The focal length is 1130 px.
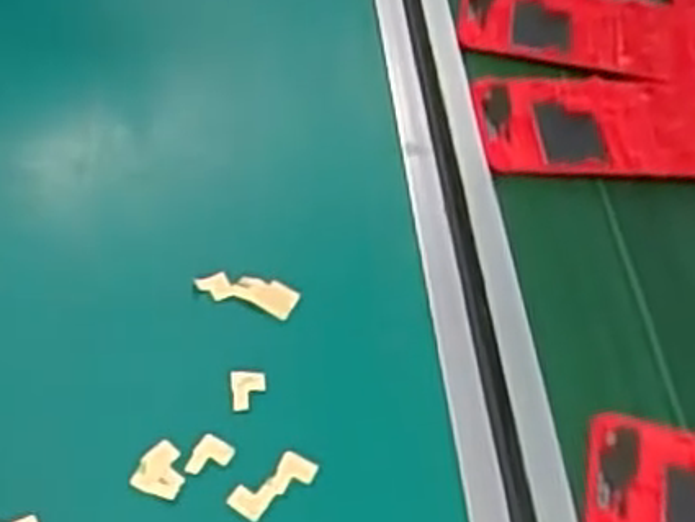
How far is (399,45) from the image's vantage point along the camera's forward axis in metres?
0.59

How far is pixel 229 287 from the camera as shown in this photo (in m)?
0.47

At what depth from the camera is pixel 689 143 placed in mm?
579

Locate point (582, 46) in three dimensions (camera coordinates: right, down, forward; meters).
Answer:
(0.119, -0.112, 0.609)

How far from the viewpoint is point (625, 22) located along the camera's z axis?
0.64 meters

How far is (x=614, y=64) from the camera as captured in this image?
61.1 centimetres

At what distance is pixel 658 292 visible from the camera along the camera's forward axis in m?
0.52

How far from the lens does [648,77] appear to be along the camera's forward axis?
0.61 meters

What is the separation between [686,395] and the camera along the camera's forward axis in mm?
494

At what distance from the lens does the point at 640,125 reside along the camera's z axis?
1.916 ft

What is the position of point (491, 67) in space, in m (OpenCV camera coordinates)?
(0.071, -0.099, 0.592)

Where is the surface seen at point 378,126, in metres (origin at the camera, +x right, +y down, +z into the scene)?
(0.017, -0.084, 0.713)
